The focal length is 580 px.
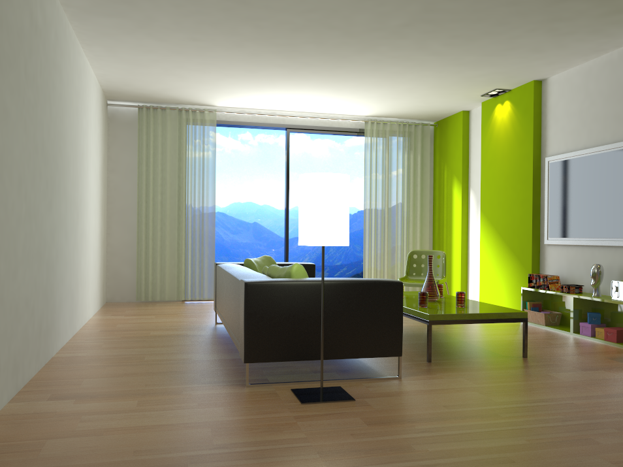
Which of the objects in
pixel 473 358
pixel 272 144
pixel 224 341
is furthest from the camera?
pixel 272 144

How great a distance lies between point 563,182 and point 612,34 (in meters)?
1.56

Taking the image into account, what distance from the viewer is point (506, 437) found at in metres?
2.60

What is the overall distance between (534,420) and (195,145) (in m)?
6.00

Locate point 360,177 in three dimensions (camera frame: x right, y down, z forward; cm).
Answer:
(123, -140, 1445)

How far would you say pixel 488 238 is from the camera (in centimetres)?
719

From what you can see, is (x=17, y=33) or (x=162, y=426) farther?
(x=17, y=33)

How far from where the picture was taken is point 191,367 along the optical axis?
3939 mm

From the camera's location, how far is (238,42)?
5220 mm

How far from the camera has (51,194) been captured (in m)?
4.14

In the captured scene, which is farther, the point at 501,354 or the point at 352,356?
the point at 501,354

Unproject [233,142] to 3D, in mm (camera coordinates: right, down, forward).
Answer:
(-1908, -2220, 14210)

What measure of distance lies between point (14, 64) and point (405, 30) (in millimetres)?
3044

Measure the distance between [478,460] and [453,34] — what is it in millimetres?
3744

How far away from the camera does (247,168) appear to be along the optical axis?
1429 centimetres

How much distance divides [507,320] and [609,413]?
4.45 ft

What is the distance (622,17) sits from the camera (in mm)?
4504

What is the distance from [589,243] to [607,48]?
180 centimetres

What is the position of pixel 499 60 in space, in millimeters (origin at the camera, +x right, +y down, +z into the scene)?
(1839, -1689, 5640)

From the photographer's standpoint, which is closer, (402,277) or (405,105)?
(402,277)

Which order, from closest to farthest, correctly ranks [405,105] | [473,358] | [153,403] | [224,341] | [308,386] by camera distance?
[153,403] < [308,386] < [473,358] < [224,341] < [405,105]

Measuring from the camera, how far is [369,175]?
27.4 feet

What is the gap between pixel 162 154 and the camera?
7715mm
